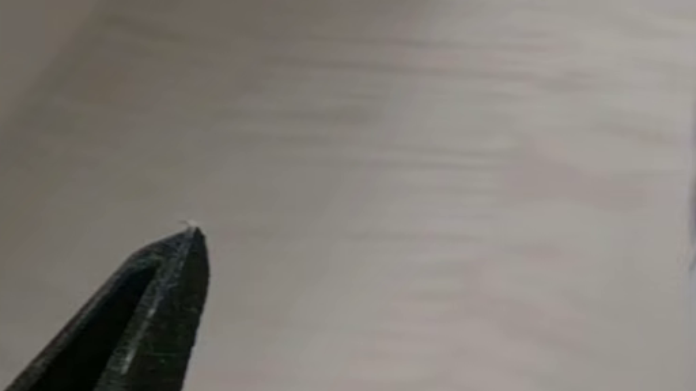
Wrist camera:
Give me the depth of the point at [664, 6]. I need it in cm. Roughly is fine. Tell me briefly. The camera depth at the point at [664, 6] is 41 centimeters.
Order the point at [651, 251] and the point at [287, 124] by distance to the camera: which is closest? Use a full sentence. Of the point at [651, 251] and the point at [287, 124], the shallower in depth is the point at [651, 251].
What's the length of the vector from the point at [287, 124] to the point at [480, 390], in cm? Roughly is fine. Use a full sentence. The actual distance between the point at [287, 124] and the point at [480, 390] is close to 16 centimeters.
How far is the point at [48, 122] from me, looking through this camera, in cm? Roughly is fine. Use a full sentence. Seen from the camera, the point at [48, 122] lies at a depth of 42 centimeters.
